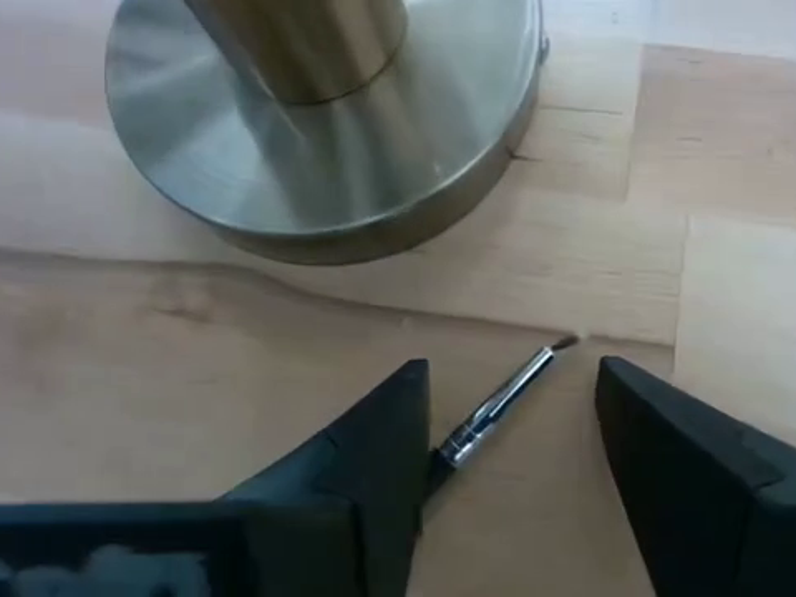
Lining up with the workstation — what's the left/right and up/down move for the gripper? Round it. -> 5 centimeters right, 3 centimeters up
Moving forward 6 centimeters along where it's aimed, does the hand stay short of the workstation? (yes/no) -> no
